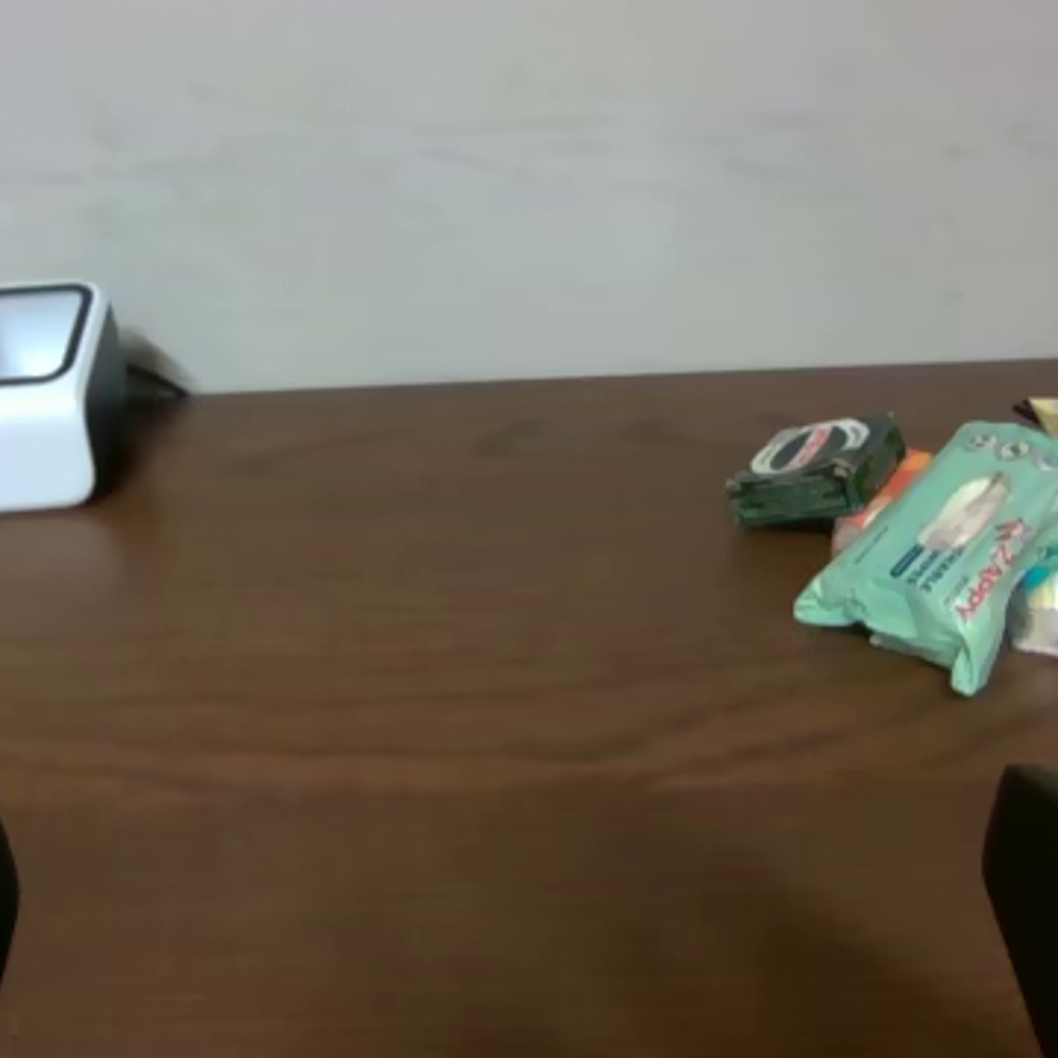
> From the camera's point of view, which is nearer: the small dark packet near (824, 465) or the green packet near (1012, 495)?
green packet
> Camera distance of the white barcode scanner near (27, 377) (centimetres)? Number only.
47.9
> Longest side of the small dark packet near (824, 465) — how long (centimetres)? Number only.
7.8
